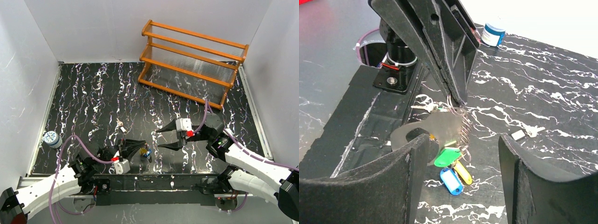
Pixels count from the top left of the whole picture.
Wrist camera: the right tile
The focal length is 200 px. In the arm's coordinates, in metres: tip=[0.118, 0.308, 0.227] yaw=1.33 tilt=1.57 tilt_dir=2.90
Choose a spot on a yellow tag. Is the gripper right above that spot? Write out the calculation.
Yellow tag: pixel (463, 173)
Spot straight below the gripper: (432, 212)
Offset right in the image ≈ 0.044 m
Offset up in the image ≈ 0.061 m
Image right, in the arm's axes = (cos(yaw), sin(yaw)) = (cos(1.33), sin(1.33)) = (0.238, 0.971)
Image up, in the arm's axes = (-sin(yaw), cos(yaw)) = (-0.971, 0.238)
Move = offset right × image right + offset up × image up = 0.044 × (0.238, 0.971) + 0.061 × (-0.971, 0.238) = (-0.049, 0.057) m
Goal = tip + move = (0.118, 0.308) + (-0.049, 0.057) = (0.069, 0.365) m
Distance to move = √((-0.049)² + 0.057²) = 0.075 m
Lined up (within 0.02 m)? 0.075 ≥ 0.02, so no
